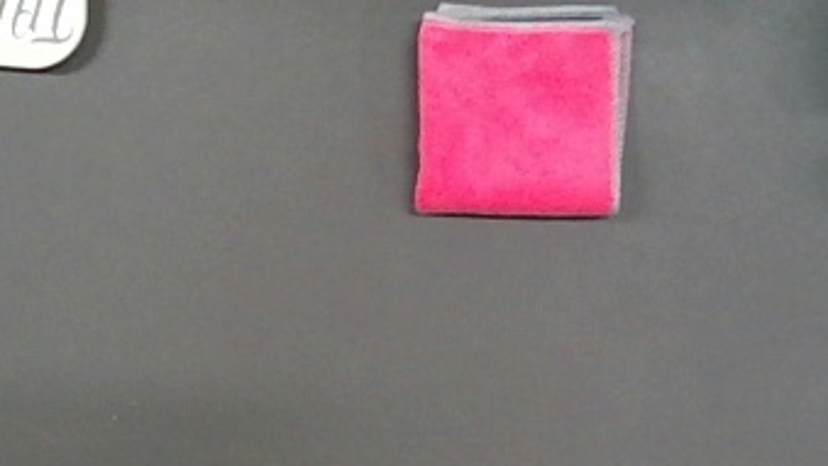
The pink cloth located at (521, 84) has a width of 5 inches.
